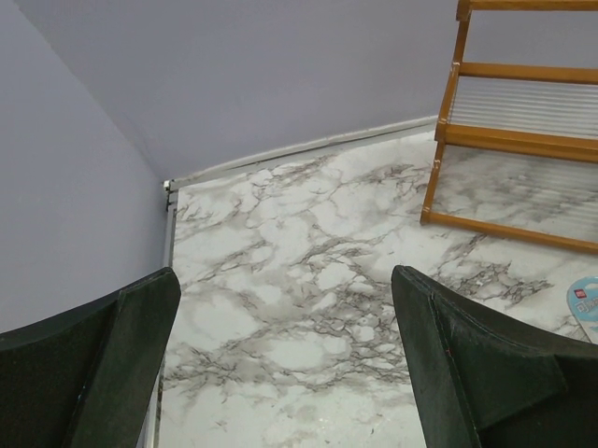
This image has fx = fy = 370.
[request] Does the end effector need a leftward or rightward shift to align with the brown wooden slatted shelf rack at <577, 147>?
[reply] right
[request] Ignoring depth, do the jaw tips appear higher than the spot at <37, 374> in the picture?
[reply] yes
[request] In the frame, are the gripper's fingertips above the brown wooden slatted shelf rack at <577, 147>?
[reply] no
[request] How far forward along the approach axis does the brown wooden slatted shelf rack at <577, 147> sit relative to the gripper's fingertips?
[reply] 247 millimetres
